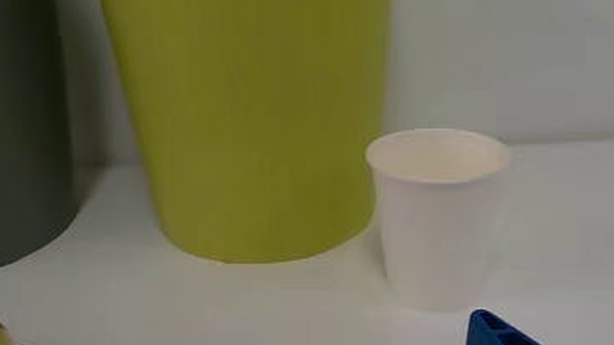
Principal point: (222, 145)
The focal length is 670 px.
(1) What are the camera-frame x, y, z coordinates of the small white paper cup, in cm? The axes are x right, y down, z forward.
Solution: [10.5, 3.1, 32.4]
